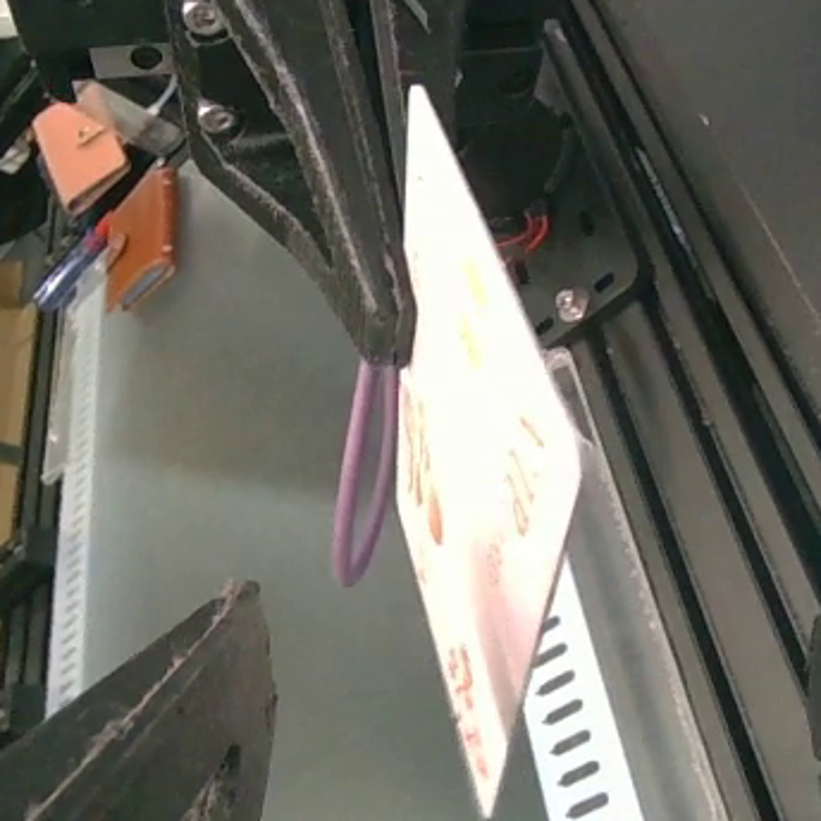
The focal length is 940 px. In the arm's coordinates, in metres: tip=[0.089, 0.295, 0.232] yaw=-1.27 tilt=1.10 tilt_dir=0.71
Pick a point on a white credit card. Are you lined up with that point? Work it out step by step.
White credit card: at (490, 468)
Spot straight below the gripper: (542, 640)
Error right in the image ≈ 0.001 m
Error up in the image ≈ 0.016 m
Image right, in the arm's axes = (cos(yaw), sin(yaw)) = (cos(-1.27), sin(-1.27)) = (0.296, -0.955)
Image up, in the arm's axes = (-sin(yaw), cos(yaw)) = (0.955, 0.296)
Move = error right · image right + error up · image up = 0.001 · (0.296, -0.955) + 0.016 · (0.955, 0.296) = (0.016, 0.004) m
New position = tip + move = (0.089, 0.295) + (0.016, 0.004) = (0.105, 0.299) m
Distance to move = √(0.016² + 0.004²) = 0.016 m
Lined up (within 0.02 m)? 0.016 < 0.02, so yes
